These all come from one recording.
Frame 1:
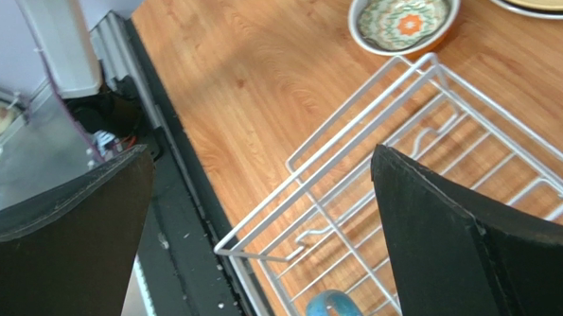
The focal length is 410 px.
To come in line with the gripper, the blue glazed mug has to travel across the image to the left.
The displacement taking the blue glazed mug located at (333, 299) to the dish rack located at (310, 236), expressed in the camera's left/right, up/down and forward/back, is 0.002 metres to the left, 0.006 metres up and 0.139 metres forward.
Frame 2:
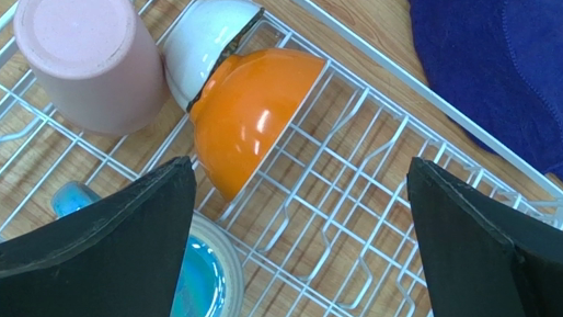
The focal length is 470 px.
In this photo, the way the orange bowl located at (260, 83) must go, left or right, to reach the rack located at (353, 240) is right.
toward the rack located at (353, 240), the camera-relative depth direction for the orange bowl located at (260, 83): farther
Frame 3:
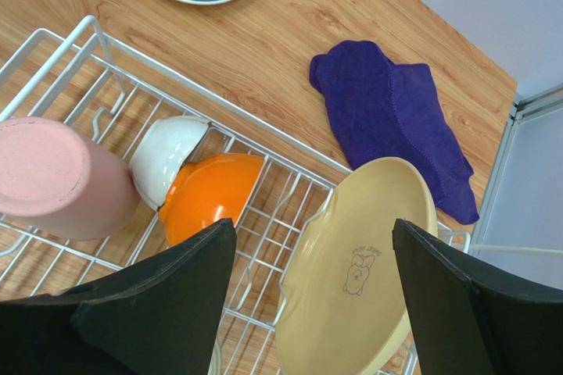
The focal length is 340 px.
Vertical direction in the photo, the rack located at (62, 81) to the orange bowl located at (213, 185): down.
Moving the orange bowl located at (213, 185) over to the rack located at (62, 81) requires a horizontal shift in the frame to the left.
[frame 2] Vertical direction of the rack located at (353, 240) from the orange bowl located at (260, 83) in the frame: down
